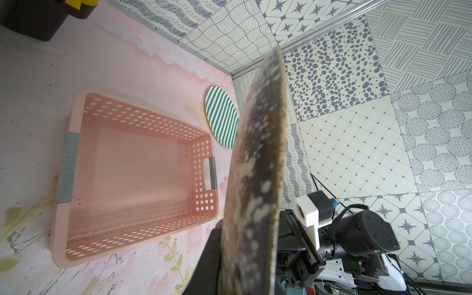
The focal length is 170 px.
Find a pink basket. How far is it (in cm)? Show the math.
Pixel: (133, 173)
Opposite edges: (59, 176), (218, 200)
Size in pixels = sqrt((218 - 59)**2 + (200 - 176)**2) = 161 px
Real size ~ 29.6 cm
Distance from the camera = focal length * real size / size in pixels = 170 * 29.6 / 161 = 31.3 cm
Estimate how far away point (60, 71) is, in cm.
27.7
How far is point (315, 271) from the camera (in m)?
0.26
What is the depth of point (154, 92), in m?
0.43
